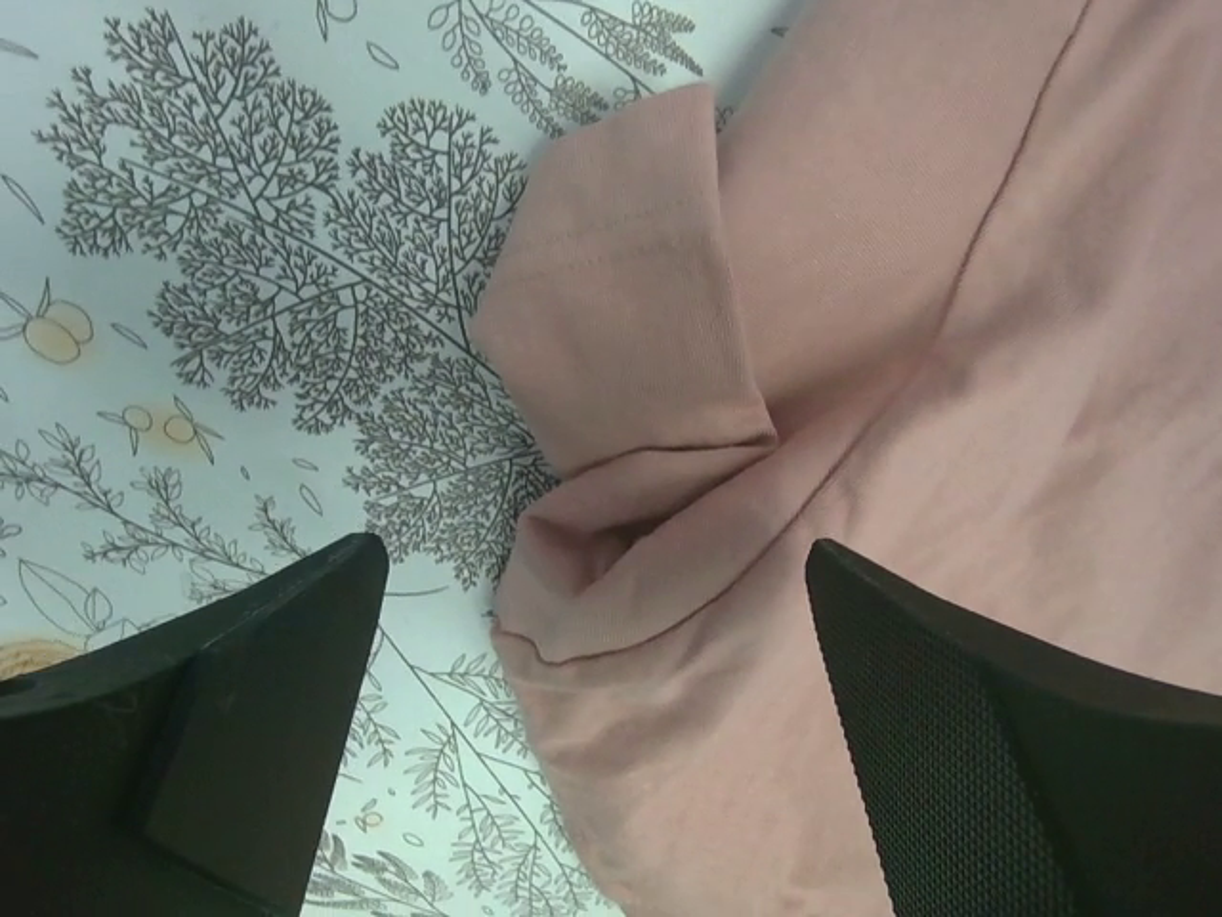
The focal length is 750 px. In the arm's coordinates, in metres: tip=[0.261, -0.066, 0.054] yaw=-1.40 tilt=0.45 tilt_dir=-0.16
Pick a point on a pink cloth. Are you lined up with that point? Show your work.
Pink cloth: at (902, 319)
Going straight down, the gripper lands at: (573, 496)
Offset right in the picture ~ 0.079 m
Offset up in the picture ~ 0.037 m
Picture right, in the arm's axes = (cos(yaw), sin(yaw)) = (cos(-1.40), sin(-1.40)) = (0.170, -0.985)
Picture up, in the arm's axes = (-sin(yaw), cos(yaw)) = (0.985, 0.170)
Move = offset right * picture right + offset up * picture up = 0.079 * (0.170, -0.985) + 0.037 * (0.985, 0.170) = (0.050, -0.072) m
New position = tip + move = (0.261, -0.066) + (0.050, -0.072) = (0.311, -0.138) m
Length of the move = sqrt(0.050**2 + (-0.072)**2) = 0.088 m
Lined up (within 0.02 m)? 0.088 >= 0.02, so no
